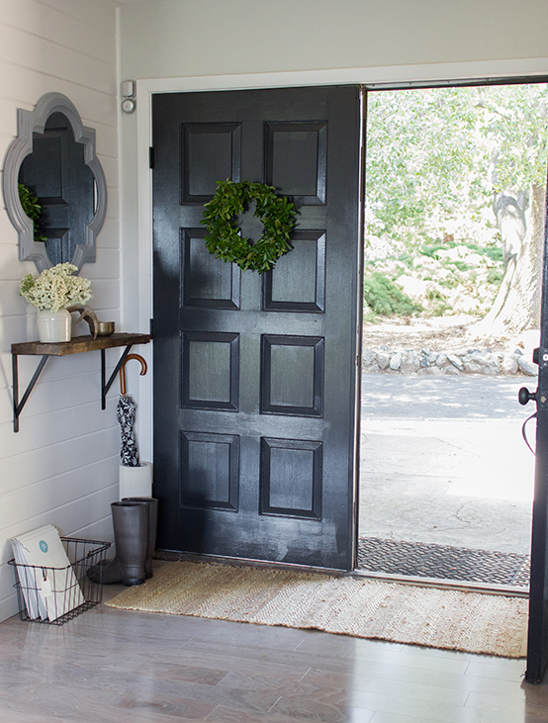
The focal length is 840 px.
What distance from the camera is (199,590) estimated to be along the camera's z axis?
358 cm

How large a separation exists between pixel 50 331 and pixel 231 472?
45.3 inches

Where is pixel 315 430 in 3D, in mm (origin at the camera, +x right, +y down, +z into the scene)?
(186, 313, 3787)

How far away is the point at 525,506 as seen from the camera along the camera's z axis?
17.3 ft

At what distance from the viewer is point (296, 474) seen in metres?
3.83

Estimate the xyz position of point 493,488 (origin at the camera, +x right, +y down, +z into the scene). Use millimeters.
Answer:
(1511, 873, 5781)

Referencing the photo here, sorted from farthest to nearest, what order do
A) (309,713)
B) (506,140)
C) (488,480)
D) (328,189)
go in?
(506,140)
(488,480)
(328,189)
(309,713)

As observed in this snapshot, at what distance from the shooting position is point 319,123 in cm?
364

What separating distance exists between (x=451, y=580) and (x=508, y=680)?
1.00 meters

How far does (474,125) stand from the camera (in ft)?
29.2

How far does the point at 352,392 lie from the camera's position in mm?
3720

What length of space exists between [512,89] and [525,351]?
2901 mm

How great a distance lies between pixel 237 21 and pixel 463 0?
3.23ft

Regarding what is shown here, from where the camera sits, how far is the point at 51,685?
274 centimetres

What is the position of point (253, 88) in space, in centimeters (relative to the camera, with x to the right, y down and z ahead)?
(-9, -122, 371)

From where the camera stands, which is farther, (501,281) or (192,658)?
(501,281)

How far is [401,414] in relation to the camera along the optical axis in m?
8.28

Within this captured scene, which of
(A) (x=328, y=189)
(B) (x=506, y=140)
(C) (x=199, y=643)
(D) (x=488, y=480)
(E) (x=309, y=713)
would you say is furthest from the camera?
(B) (x=506, y=140)

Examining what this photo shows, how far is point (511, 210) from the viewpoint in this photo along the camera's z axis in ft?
31.7

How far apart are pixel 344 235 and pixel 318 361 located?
1.87ft

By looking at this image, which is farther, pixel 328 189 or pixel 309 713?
pixel 328 189

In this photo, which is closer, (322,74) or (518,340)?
(322,74)

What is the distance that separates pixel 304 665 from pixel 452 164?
288 inches
